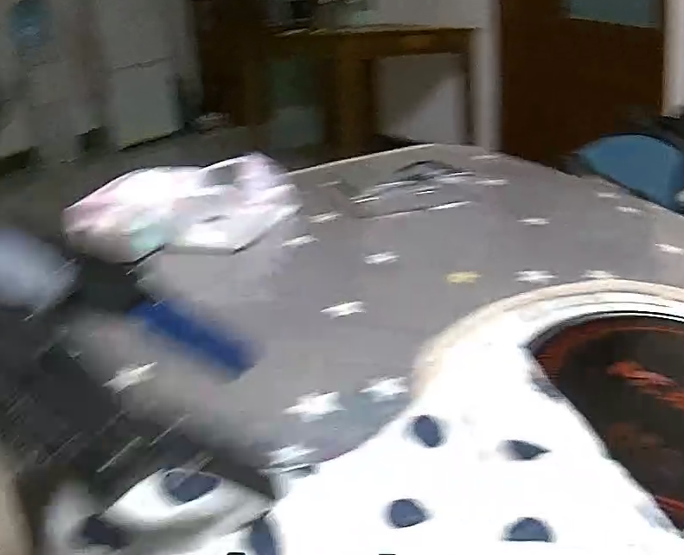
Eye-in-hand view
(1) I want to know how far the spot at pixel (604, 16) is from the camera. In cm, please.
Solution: 253.9 centimetres
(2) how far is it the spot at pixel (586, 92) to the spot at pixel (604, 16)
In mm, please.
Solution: 376 millimetres
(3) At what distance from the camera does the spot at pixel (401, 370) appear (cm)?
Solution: 39.4 centimetres
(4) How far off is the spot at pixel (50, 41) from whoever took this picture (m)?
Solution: 4.424 metres
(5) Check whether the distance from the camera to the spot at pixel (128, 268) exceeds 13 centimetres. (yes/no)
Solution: Yes
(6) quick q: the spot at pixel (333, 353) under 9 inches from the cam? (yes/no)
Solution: No
